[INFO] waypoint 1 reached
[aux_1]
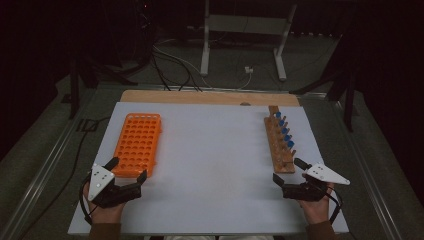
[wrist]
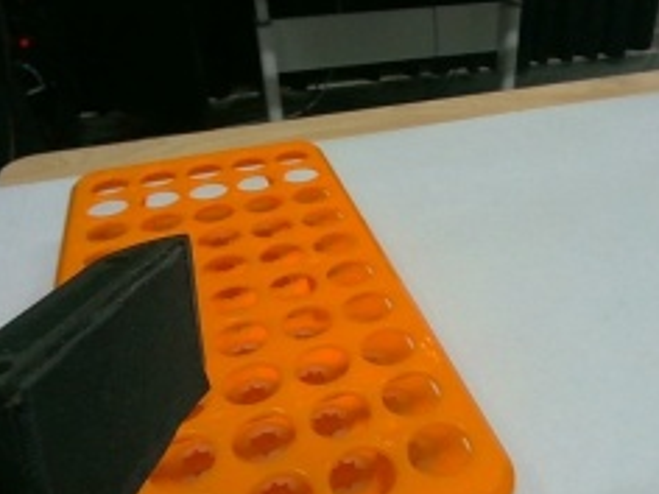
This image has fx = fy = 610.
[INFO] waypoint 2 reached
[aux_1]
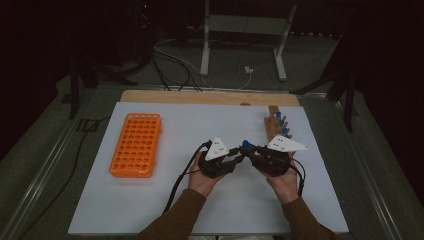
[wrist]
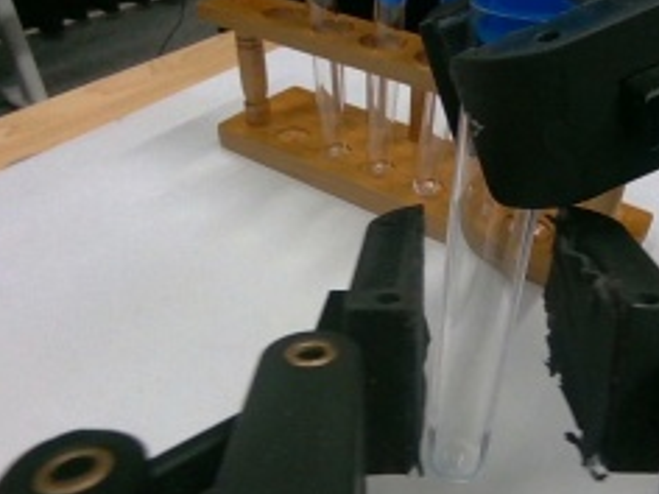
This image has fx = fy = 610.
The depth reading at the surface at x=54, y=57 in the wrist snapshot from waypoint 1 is 191.8 cm.
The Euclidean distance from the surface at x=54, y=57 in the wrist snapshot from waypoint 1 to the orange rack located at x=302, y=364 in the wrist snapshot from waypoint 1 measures 197.4 cm.
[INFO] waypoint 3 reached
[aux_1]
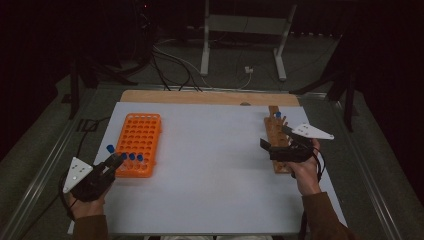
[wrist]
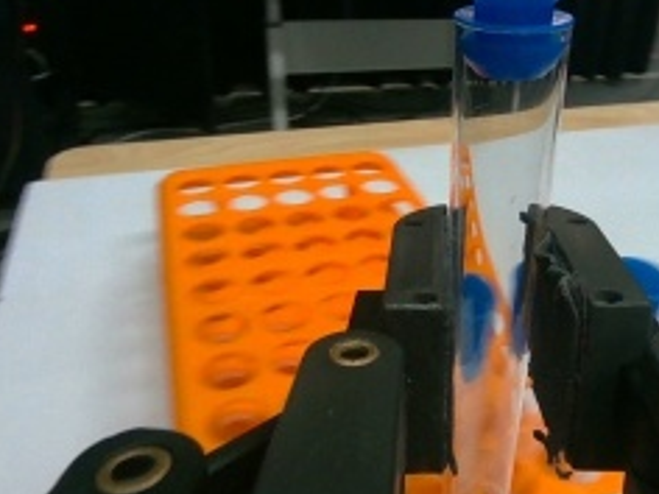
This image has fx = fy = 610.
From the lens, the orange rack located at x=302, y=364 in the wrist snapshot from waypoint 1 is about 20.6 cm away.
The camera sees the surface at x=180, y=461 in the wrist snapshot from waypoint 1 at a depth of 18.1 cm.
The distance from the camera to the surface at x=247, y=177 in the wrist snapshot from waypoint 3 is 33.2 cm.
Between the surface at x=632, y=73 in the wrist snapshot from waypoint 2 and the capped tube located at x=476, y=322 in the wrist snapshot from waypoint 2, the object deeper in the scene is the capped tube located at x=476, y=322 in the wrist snapshot from waypoint 2.
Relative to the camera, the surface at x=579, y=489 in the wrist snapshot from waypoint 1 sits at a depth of 20.5 cm.
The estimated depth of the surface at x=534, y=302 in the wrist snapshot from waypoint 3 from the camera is 8.3 cm.
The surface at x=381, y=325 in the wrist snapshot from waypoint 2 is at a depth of 7.6 cm.
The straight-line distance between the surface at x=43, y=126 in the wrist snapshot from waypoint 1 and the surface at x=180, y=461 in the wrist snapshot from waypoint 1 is 165.1 cm.
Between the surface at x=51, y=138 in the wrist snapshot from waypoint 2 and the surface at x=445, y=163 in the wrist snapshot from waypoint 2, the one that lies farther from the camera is the surface at x=51, y=138 in the wrist snapshot from waypoint 2.
